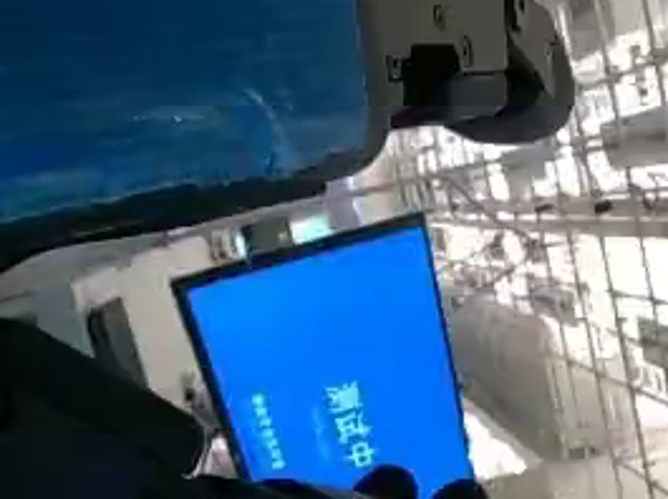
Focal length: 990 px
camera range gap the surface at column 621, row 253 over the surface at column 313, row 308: 339 centimeters
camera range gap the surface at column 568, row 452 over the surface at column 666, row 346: 85 centimeters
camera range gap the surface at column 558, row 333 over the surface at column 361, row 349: 401 centimeters
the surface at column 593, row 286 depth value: 504 centimeters
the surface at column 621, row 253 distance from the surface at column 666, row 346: 53 centimeters
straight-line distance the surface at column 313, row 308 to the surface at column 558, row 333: 424 centimeters
